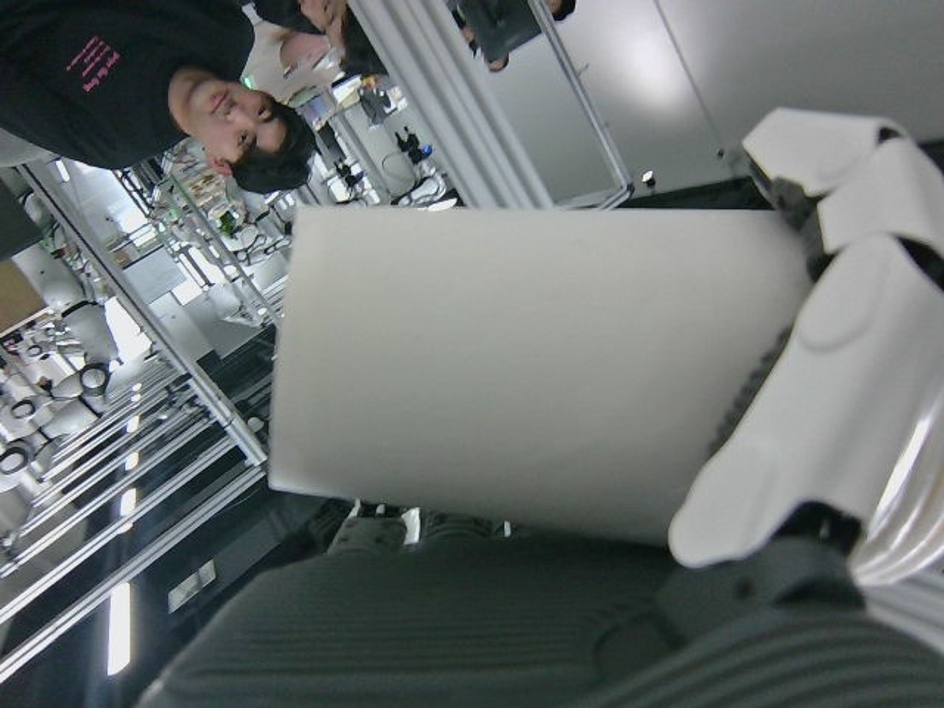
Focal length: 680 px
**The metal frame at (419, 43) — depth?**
52.8 cm.

